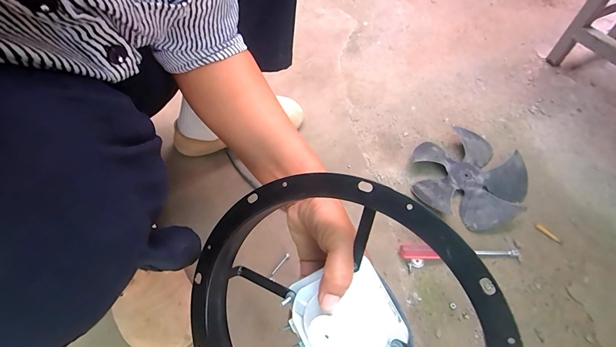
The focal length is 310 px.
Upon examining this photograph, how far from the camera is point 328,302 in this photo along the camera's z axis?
0.236 metres

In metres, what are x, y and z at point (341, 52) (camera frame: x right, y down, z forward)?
(0.081, -0.294, 0.746)

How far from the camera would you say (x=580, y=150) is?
56.5 cm

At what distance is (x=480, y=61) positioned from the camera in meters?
0.707

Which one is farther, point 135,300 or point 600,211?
point 600,211

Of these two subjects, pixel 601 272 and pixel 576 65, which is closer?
pixel 601 272

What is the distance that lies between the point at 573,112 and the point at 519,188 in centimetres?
24.1

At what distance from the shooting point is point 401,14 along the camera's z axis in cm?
81.5

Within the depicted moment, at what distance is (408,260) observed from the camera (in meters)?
0.474

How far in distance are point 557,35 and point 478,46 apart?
0.164 m

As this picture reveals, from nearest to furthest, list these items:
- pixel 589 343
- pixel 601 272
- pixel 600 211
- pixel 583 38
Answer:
pixel 589 343 < pixel 601 272 < pixel 600 211 < pixel 583 38

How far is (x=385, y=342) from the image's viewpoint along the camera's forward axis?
24.2 cm

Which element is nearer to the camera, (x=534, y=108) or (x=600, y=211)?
(x=600, y=211)

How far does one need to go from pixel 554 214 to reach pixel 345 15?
664mm

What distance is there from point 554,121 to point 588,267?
0.291 meters

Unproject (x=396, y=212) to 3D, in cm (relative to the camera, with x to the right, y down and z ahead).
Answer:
(5.8, 2.5, 20.0)

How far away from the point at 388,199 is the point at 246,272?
0.166m

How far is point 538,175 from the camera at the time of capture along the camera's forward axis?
549 millimetres

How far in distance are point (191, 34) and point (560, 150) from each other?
0.650m

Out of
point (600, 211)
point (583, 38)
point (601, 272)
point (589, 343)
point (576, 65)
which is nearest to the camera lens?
point (589, 343)

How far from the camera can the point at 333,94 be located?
0.669 meters

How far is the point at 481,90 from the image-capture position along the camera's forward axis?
661mm

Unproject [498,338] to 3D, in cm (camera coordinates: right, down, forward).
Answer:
(11.0, 9.5, 17.7)
